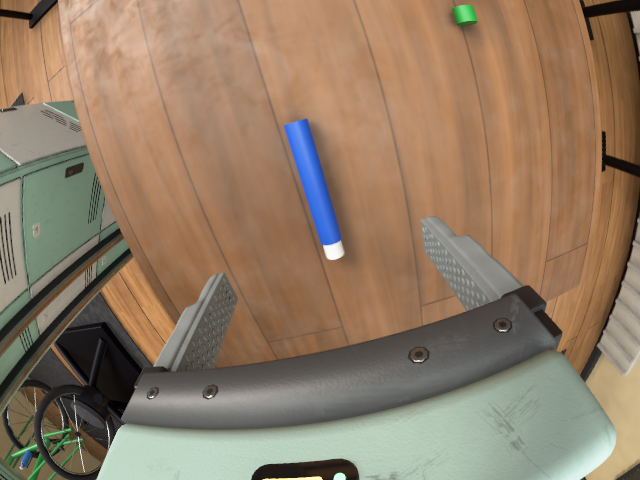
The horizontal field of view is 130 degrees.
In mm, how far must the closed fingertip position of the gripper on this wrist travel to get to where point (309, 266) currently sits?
209

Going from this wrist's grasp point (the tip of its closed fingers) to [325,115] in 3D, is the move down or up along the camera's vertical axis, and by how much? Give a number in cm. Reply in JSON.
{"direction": "up", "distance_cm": 14.6}

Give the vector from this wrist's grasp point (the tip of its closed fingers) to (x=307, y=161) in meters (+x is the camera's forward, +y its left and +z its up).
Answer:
(0.126, 0.015, 0.092)

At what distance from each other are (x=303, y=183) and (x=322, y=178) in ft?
0.068

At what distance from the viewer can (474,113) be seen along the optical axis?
27.8 centimetres

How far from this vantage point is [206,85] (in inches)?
10.35

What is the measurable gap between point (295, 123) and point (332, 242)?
0.136 m

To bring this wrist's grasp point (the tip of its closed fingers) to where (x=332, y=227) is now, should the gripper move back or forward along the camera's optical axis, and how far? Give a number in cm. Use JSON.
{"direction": "forward", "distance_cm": 15.9}

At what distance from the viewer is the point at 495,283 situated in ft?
0.264

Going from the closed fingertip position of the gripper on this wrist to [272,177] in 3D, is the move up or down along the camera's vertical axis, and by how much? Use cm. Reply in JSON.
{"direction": "up", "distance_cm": 8.3}

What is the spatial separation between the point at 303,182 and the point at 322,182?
0.066ft

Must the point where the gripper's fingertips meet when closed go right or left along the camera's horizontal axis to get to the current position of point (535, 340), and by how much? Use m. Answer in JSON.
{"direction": "right", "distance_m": 0.044}

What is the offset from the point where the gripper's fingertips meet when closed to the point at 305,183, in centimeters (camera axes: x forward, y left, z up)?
(13.9, 1.7, 7.1)

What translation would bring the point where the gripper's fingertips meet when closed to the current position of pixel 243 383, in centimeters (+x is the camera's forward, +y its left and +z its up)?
(-9.2, 2.0, -2.2)

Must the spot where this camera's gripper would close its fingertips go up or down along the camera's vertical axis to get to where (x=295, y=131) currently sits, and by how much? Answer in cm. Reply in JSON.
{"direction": "up", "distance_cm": 12.0}

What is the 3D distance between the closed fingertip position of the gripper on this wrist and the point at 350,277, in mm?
221

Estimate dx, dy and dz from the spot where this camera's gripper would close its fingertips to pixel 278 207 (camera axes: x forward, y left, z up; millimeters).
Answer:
(173, 50, 50)

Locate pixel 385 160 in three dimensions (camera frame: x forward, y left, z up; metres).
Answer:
(0.304, -0.074, 0.090)

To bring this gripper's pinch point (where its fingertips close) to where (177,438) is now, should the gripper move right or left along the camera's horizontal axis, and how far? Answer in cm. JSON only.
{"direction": "left", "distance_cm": 3.4}

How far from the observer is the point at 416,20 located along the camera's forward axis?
234 millimetres
